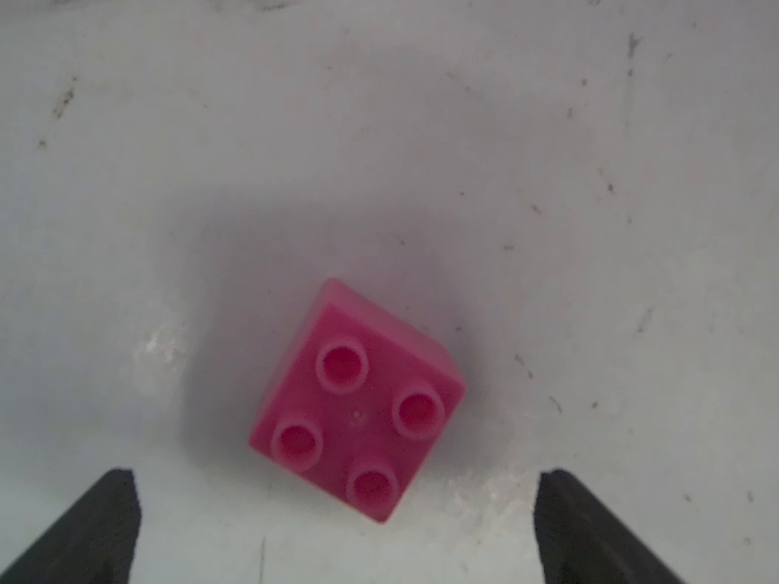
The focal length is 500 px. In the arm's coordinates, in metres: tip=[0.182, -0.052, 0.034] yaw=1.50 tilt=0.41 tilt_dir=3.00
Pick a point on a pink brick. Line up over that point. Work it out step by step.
Pink brick: at (355, 401)
Where the gripper would land: (345, 499)
Offset right in the image: about 0.002 m
Offset up in the image: about 0.019 m
Image right, in the arm's axes = (cos(yaw), sin(yaw)) = (cos(1.50), sin(1.50)) = (0.071, 0.997)
Image up, in the arm's axes = (-sin(yaw), cos(yaw)) = (-0.997, 0.071)
Move = offset right * image right + offset up * image up = 0.002 * (0.071, 0.997) + 0.019 * (-0.997, 0.071) = (-0.019, 0.003) m
New position = tip + move = (0.182, -0.052) + (-0.019, 0.003) = (0.163, -0.049) m
Distance to move = sqrt((-0.019)^2 + 0.003^2) = 0.019 m
Lined up to begin with (within 0.02 m)? 0.019 < 0.02, so yes
